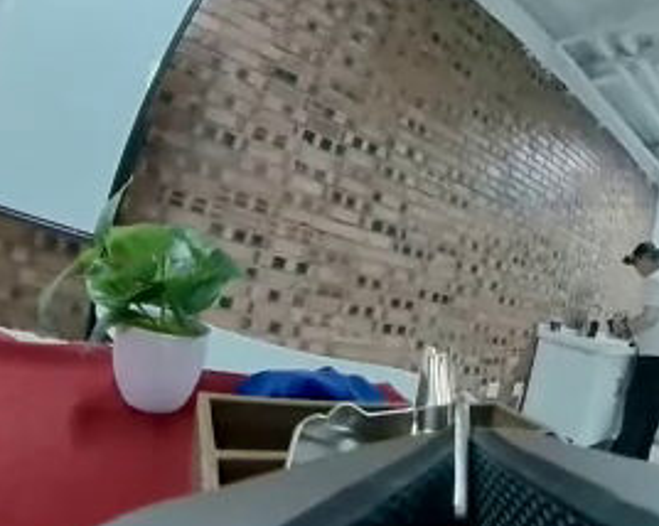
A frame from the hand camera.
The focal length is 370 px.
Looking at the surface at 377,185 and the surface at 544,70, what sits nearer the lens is the surface at 377,185.
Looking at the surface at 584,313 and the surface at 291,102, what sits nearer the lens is the surface at 291,102.
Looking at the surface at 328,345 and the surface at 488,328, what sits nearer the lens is the surface at 328,345.
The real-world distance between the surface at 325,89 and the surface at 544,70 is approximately 1.64 meters.
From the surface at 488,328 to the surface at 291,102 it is 1.60 meters.
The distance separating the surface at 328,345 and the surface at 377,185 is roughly 0.74 meters.
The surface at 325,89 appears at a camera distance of 1.51 meters.
